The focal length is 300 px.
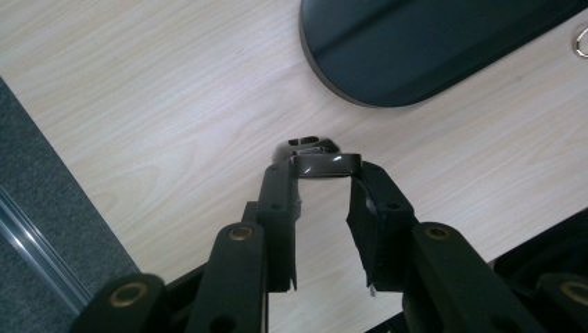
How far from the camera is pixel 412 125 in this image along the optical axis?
0.283 m

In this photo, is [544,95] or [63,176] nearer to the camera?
[544,95]

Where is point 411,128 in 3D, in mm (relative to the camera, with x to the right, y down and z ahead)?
(110, -36, 284)

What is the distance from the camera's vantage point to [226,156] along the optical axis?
0.917 feet

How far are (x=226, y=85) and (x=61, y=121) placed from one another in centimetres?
15.2

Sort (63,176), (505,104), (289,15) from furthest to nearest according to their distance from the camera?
(63,176) > (505,104) > (289,15)

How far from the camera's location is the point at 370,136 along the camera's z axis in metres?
0.283

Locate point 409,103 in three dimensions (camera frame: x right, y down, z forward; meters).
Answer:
(0.100, -0.055, 0.260)

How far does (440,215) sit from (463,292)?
27.1cm

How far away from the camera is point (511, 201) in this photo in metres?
0.298

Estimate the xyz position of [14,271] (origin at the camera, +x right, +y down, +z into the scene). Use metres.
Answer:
(-0.943, 0.352, 1.010)

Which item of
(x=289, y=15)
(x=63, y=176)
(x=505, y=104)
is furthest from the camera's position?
(x=63, y=176)

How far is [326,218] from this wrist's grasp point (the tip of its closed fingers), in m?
0.186

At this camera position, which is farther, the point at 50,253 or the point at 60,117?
the point at 50,253

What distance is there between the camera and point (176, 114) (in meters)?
0.272

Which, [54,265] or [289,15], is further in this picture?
[54,265]

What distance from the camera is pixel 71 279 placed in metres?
1.034

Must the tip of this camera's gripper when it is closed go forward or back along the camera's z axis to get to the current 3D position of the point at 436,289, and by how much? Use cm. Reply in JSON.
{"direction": "back", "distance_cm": 5.6}

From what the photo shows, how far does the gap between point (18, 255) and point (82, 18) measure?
113.4 centimetres

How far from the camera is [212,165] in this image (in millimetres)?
280

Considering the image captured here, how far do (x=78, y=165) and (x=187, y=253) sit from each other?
0.423 feet

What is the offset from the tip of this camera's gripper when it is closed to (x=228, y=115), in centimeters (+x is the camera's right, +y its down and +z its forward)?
(-7.0, -5.4, 16.1)

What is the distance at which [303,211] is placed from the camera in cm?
29.1

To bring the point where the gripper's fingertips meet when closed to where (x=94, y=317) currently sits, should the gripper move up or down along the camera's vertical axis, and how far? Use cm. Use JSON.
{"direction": "down", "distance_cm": 1.8}

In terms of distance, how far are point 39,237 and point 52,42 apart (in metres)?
1.044

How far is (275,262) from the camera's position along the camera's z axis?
0.079 m

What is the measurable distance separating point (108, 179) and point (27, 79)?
0.358 feet
